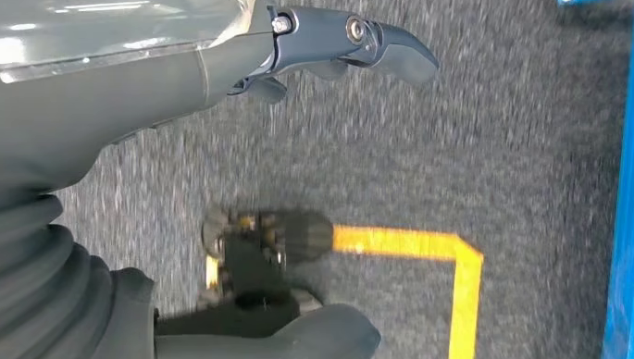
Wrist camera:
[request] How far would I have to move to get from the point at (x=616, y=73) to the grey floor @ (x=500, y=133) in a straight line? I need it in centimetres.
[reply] 8 cm
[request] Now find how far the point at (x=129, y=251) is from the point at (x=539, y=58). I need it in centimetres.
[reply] 30 cm
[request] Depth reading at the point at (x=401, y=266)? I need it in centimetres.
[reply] 27 cm
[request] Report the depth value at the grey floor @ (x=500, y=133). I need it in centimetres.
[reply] 25 cm
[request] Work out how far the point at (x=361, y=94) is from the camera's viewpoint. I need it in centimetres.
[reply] 25 cm
